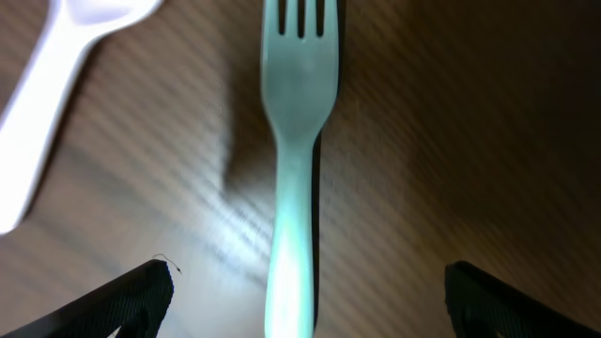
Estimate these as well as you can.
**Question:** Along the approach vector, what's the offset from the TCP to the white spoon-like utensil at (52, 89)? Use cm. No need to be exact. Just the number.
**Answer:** 4

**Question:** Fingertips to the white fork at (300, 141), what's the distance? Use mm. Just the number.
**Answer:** 45

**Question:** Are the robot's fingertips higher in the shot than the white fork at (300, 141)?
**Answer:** no

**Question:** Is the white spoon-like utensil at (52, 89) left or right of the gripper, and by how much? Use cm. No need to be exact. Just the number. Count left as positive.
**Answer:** +9

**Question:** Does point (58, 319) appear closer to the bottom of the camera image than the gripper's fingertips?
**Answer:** yes

